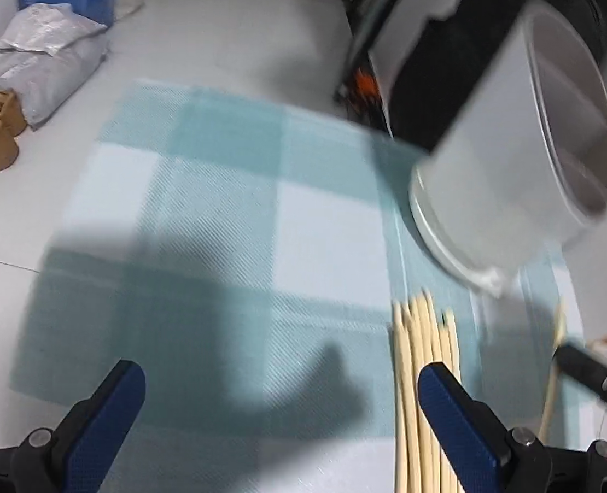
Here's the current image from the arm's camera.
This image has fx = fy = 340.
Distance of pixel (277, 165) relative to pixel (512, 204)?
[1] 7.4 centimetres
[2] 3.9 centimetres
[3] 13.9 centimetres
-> 3
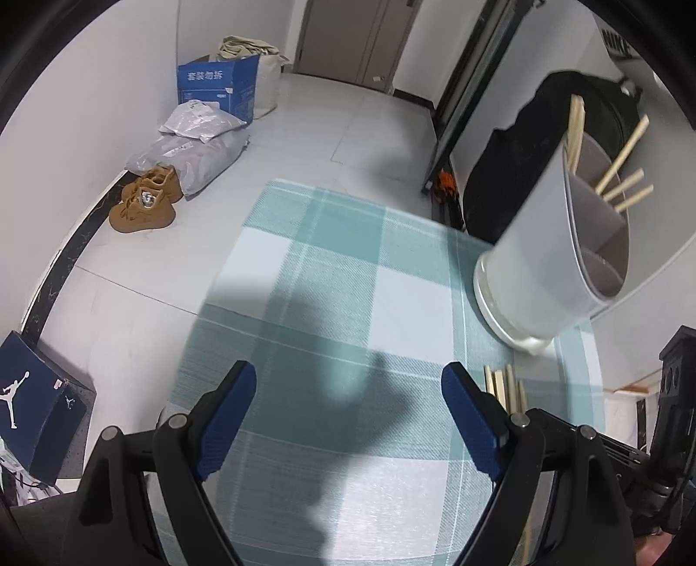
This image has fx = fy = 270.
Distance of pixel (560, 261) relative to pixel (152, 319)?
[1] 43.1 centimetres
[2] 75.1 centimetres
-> 2
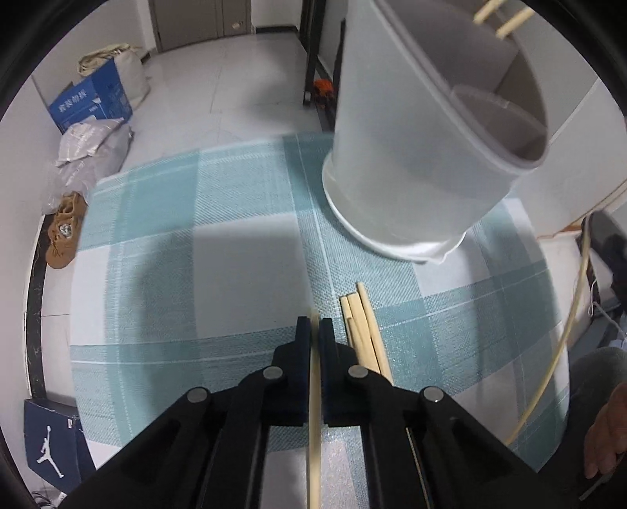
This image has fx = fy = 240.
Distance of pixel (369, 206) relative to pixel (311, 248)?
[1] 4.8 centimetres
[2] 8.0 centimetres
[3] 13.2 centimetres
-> 1
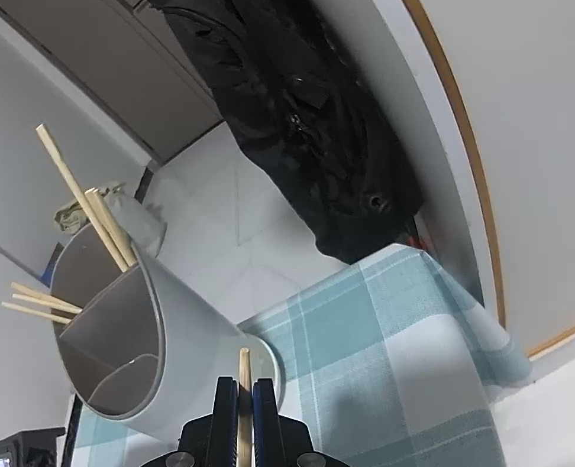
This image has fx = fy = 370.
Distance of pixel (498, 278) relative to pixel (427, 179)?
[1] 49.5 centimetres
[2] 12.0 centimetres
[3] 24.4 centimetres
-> 2
